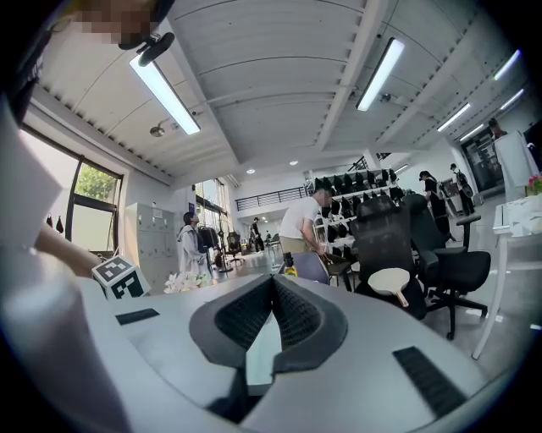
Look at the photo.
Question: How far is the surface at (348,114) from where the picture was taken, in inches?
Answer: 74.7 inches

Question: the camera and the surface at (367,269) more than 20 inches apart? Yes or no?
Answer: yes

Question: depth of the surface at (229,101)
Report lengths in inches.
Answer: 56.2 inches

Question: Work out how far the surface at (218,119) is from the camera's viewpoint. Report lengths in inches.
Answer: 61.7 inches

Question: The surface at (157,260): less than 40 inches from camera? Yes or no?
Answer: no

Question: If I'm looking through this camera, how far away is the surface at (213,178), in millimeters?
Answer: 2928 millimeters

